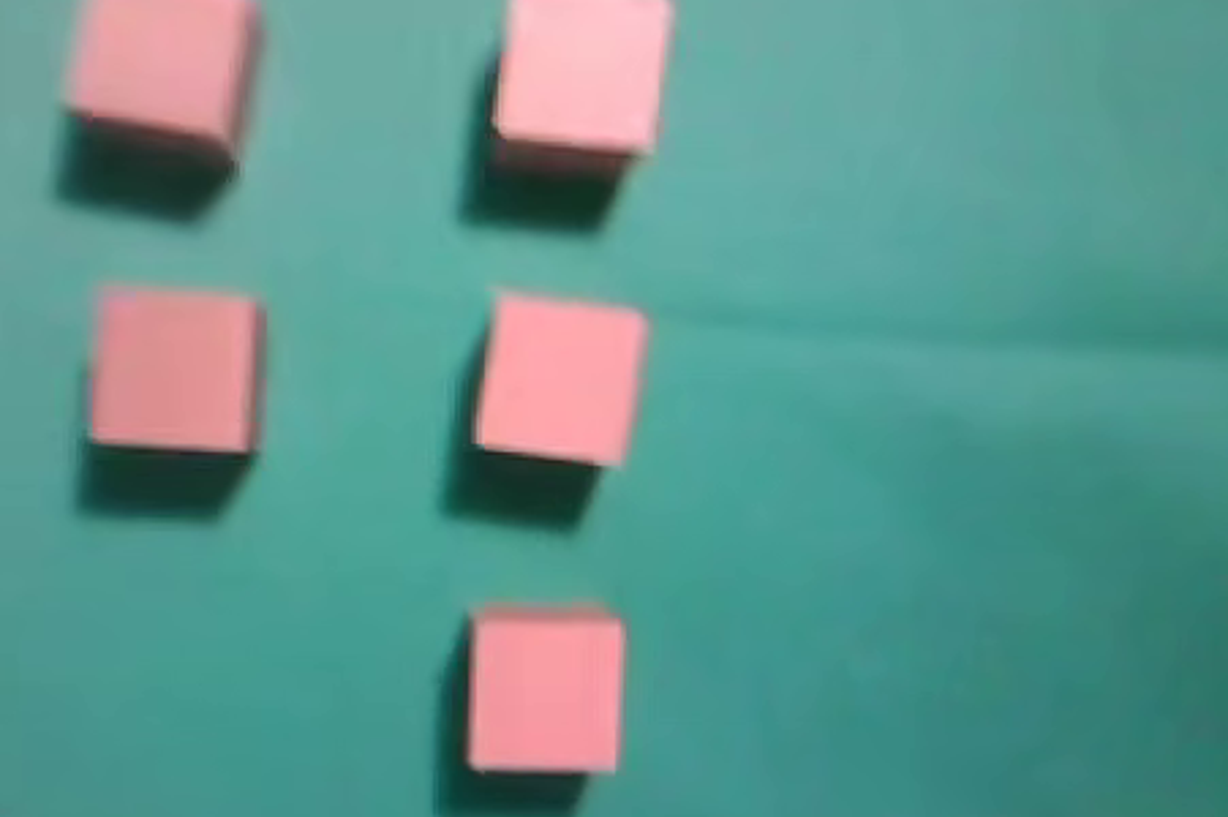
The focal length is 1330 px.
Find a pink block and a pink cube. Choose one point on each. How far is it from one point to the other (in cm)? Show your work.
Pink block: at (559, 390), depth ≈ 25.3 cm
Pink cube: at (548, 665), depth ≈ 26.0 cm
Offset across the image ≈ 5.3 cm
Depth offset = 26.0 − 25.3 = 0.7 cm
Straight-line distance = √(offset across the image² + depth offset²) = √(5.3² + 0.7²) = 5.3 cm
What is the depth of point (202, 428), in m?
0.253
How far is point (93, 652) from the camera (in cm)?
28.2
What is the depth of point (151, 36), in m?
0.248
